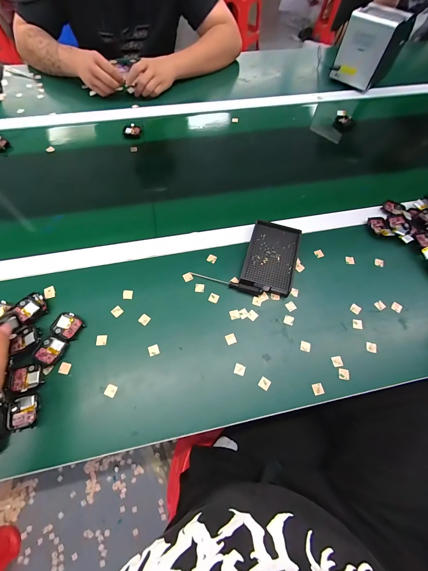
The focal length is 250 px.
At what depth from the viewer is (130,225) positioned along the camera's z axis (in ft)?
4.046

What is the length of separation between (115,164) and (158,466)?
1203 millimetres

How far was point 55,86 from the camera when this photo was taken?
71.0cm

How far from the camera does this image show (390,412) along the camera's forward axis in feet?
1.224

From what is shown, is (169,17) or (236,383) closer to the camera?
(236,383)

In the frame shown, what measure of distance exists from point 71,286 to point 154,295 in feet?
0.492

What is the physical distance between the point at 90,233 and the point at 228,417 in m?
1.124

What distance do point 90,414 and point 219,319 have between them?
234mm

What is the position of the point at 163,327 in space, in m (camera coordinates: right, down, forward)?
(-0.083, 0.070, 0.408)

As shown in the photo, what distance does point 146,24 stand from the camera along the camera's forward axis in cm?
76.4

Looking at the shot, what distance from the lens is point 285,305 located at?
431 mm

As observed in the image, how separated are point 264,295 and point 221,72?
840 millimetres

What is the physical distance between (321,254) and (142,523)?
3.446ft

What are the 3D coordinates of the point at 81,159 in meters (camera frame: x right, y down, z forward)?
(-0.552, -0.525, 1.030)

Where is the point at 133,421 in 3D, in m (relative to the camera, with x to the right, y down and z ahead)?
(-0.113, 0.191, 0.347)

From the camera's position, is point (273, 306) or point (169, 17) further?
point (169, 17)

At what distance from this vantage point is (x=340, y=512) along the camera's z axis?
378 mm

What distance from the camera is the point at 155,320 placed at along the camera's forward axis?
16.22 inches

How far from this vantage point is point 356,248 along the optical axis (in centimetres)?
47.2

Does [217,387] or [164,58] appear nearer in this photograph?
[217,387]

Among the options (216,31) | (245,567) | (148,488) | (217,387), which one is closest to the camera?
(245,567)

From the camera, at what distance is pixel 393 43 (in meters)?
0.654

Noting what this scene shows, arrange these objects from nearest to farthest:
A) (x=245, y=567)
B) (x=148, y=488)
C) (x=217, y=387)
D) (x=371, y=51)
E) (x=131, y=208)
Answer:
1. (x=245, y=567)
2. (x=217, y=387)
3. (x=371, y=51)
4. (x=148, y=488)
5. (x=131, y=208)
